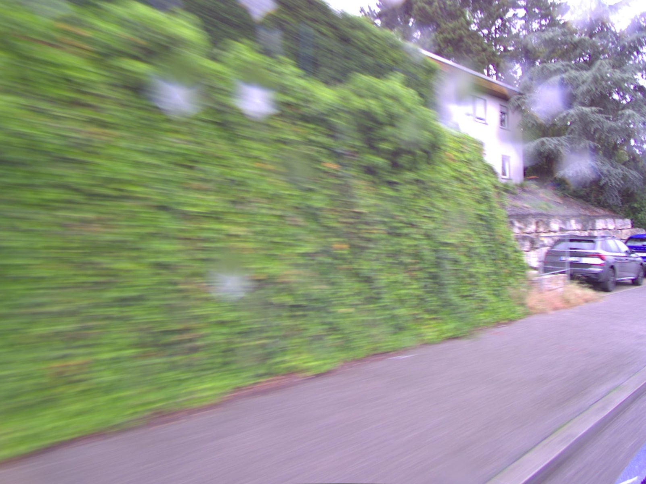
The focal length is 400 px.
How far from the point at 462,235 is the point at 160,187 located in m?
4.86

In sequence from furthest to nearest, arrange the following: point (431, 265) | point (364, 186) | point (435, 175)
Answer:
point (435, 175) > point (431, 265) > point (364, 186)

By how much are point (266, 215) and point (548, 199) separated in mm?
16184

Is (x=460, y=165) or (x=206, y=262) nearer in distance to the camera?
(x=206, y=262)

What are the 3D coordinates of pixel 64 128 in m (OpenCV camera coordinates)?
(-2.15, -0.92, 3.45)

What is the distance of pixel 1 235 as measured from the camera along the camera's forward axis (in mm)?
3013

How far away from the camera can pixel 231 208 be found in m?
4.24

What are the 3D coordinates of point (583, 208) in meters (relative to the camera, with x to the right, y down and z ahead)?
(12.03, -1.48, 17.87)

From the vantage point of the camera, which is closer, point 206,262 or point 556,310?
point 206,262

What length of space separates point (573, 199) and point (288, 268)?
19492mm

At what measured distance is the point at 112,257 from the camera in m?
3.43

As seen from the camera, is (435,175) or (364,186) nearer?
(364,186)

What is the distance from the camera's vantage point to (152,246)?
3612 millimetres

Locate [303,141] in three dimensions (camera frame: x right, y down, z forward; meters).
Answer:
(-0.24, -1.24, 5.17)

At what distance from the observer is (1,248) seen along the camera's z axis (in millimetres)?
3005

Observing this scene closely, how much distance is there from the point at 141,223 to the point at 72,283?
72 cm

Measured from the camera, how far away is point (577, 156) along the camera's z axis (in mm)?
18481

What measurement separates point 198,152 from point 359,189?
226cm

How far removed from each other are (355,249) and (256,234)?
1426 millimetres

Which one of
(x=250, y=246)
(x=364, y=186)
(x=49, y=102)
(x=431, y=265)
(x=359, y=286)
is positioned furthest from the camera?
(x=431, y=265)

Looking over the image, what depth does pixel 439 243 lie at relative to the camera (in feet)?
20.3

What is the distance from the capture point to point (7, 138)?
315cm

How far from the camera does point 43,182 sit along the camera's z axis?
10.7ft
